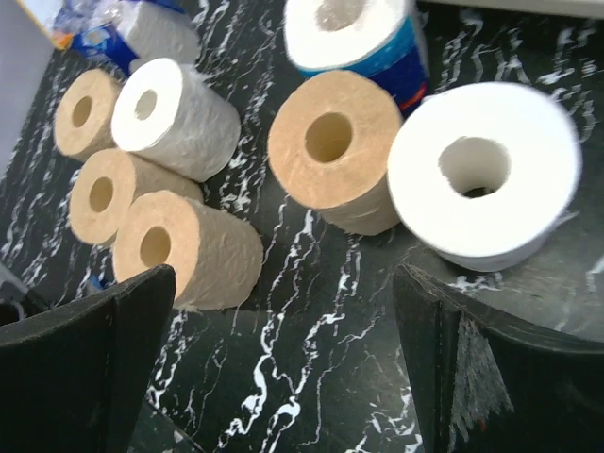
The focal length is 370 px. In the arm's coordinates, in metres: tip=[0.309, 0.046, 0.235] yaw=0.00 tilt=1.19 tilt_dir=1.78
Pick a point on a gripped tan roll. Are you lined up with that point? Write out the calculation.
Gripped tan roll: pixel (334, 129)
Going straight down, the gripper lands at: (402, 302)
Gap right in the image: about -0.024 m
Gap up in the image: about 0.134 m
Image right, in the arm's axes = (cos(yaw), sin(yaw)) = (cos(0.00), sin(0.00)) = (1.000, 0.000)
Image up, in the arm's axes = (-sin(yaw), cos(yaw)) = (0.000, 1.000)
Move = gap right * image right + gap up * image up = -0.024 * (1.000, 0.000) + 0.134 * (0.000, 1.000) = (-0.024, 0.134) m
New position = tip + move = (0.309, 0.046) + (-0.024, 0.134) = (0.285, 0.180) m
Distance to move = sqrt((-0.024)^2 + 0.134^2) = 0.136 m
Lined up (within 0.02 m)? 0.136 >= 0.02, so no
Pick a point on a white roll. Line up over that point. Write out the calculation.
White roll: pixel (497, 137)
Going straight down, the gripper lands at: (402, 302)
Gap right in the image: about 0.089 m
Gap up in the image: about 0.086 m
Image right, in the arm's axes = (cos(yaw), sin(yaw)) = (cos(0.00), sin(0.00)) = (1.000, 0.000)
Image up, in the arm's axes = (-sin(yaw), cos(yaw)) = (0.000, 1.000)
Move = gap right * image right + gap up * image up = 0.089 * (1.000, 0.000) + 0.086 * (0.000, 1.000) = (0.089, 0.086) m
New position = tip + move = (0.309, 0.046) + (0.089, 0.086) = (0.398, 0.132) m
Distance to move = sqrt(0.089^2 + 0.086^2) = 0.124 m
Lined up before the move (within 0.02 m)? 0.124 >= 0.02, so no
